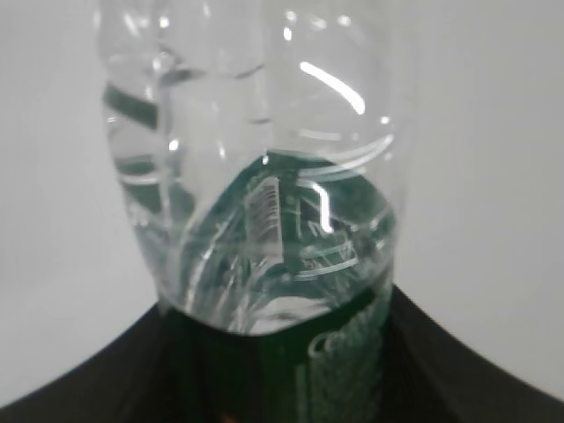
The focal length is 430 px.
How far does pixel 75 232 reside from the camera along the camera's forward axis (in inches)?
10.08

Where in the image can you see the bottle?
(256, 176)

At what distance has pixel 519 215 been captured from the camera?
28.0cm

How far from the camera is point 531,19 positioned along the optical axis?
272 mm
